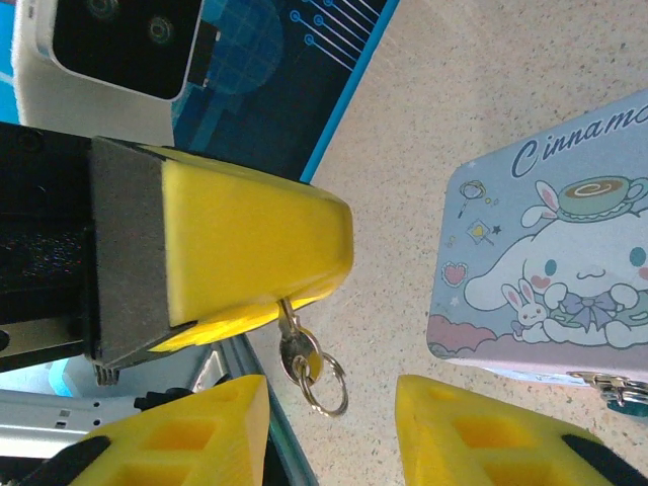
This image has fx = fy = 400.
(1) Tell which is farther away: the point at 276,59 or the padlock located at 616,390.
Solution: the point at 276,59
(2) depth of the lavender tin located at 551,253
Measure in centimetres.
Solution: 18.8 cm
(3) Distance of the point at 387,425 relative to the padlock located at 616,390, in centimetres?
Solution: 19.8 cm
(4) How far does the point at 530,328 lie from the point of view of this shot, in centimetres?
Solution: 18.3 cm
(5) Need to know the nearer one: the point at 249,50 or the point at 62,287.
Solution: the point at 62,287
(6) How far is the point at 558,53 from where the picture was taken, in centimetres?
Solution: 33.0 cm
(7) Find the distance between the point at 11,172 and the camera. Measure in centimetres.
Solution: 10.0 cm
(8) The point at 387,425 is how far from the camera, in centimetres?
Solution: 33.2 cm
